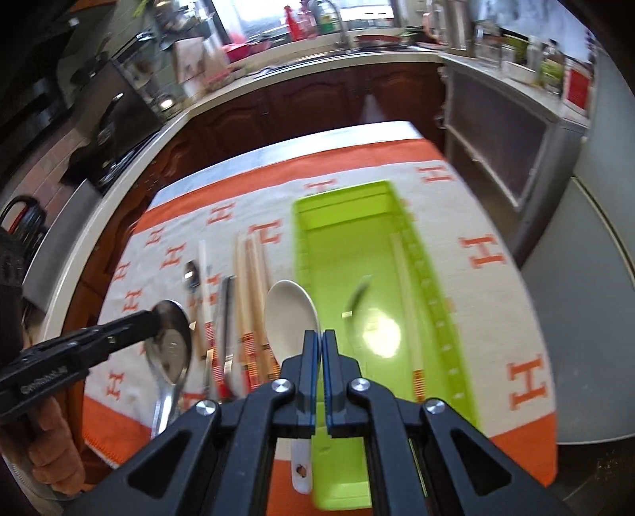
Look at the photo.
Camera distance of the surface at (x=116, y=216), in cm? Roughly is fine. 47cm
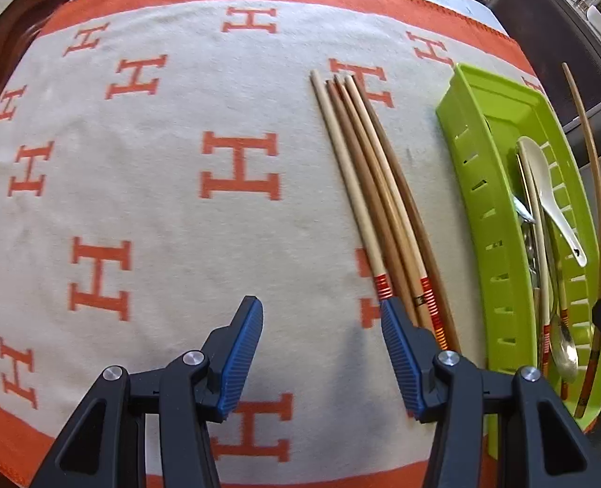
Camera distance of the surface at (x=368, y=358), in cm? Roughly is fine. 15cm
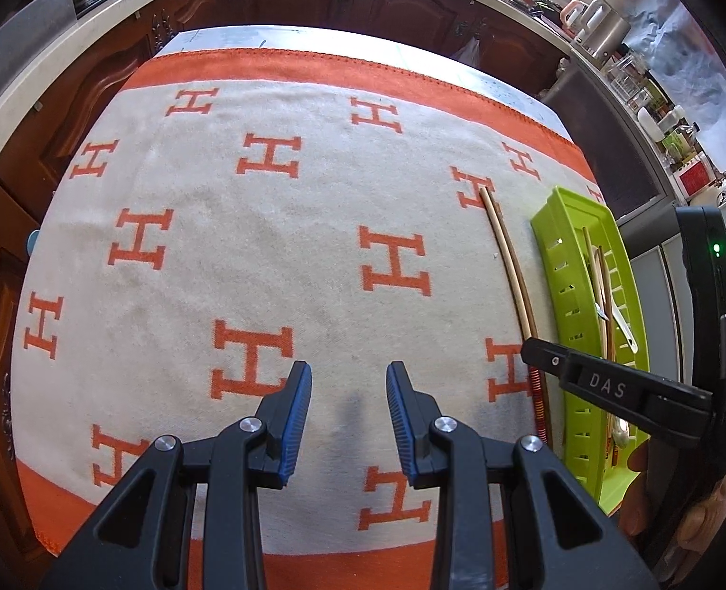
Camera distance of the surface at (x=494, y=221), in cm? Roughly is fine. 22cm
